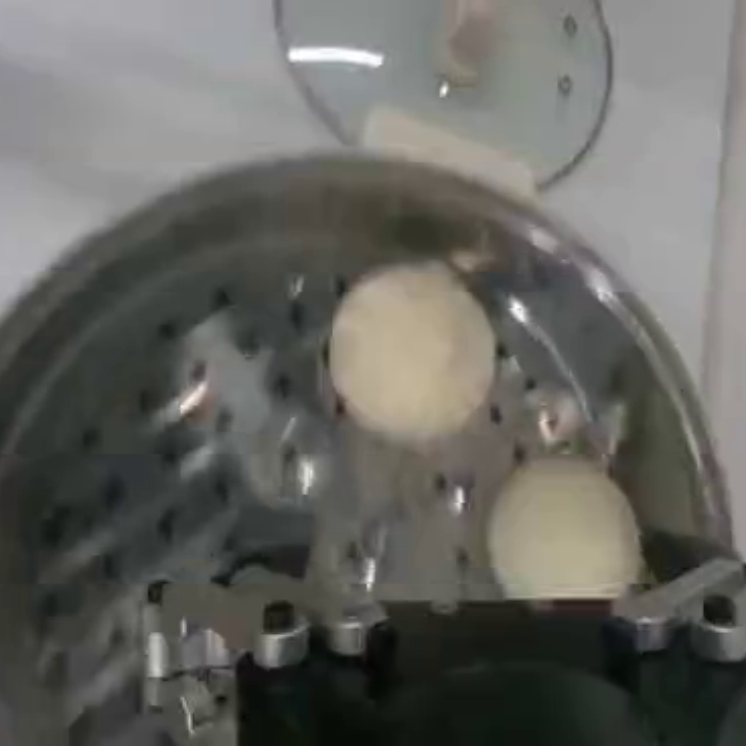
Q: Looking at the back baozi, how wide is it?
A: 2.8 inches
